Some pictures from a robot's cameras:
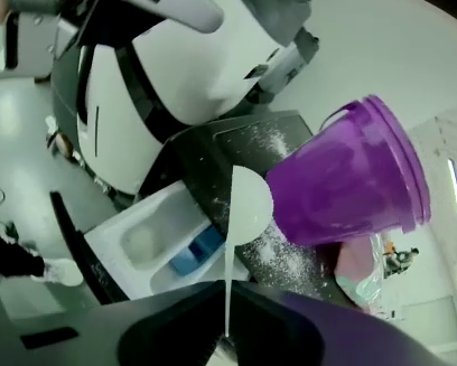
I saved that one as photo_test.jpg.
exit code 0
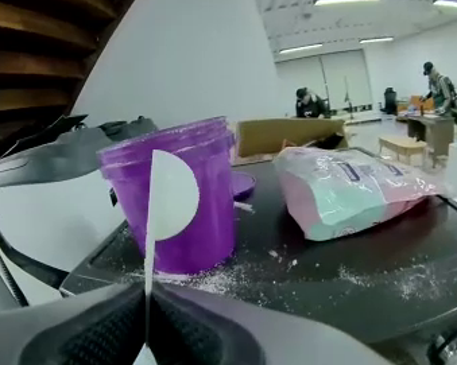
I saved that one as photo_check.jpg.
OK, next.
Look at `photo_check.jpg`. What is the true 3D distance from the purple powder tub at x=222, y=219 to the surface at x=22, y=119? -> 179.2 centimeters.
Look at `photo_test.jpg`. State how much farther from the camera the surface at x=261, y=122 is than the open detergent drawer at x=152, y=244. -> 15.0 centimeters.
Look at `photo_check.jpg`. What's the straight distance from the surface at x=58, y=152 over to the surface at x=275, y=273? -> 51.1 centimeters.
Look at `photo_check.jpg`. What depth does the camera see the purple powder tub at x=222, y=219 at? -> 23.1 centimeters.
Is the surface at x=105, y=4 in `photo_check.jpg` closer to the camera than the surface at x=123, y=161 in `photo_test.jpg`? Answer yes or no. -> No.
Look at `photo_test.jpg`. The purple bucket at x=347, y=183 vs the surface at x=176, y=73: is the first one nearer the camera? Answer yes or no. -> Yes.
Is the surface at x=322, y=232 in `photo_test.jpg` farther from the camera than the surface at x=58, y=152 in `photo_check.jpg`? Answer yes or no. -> No.
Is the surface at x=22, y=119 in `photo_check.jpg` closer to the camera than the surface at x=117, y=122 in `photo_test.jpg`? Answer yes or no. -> No.
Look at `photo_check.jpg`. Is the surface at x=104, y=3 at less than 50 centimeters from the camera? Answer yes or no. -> No.
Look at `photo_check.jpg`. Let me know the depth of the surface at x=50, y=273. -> 35.2 centimeters.
